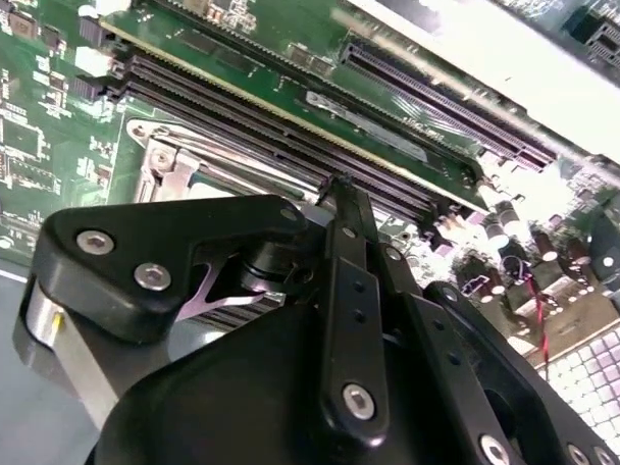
At what distance from the camera does the point at [583, 171] appear?
165 millimetres

Where along the depth axis is the point at [538, 442], counting from the camera?
84 millimetres

Which is farther from the spot the photo was taken from, the point at [405, 246] or the point at [334, 59]?
the point at [405, 246]

Depth of the point at [115, 7] from the viewer?
119 millimetres

How far do you reckon the point at [405, 246] is from the point at [363, 208]?
61 millimetres

What is the Euclidean distance between the point at [162, 273] and the point at [538, 442]?
85 millimetres

How far from the camera would you say the point at [363, 208] is?
146 millimetres

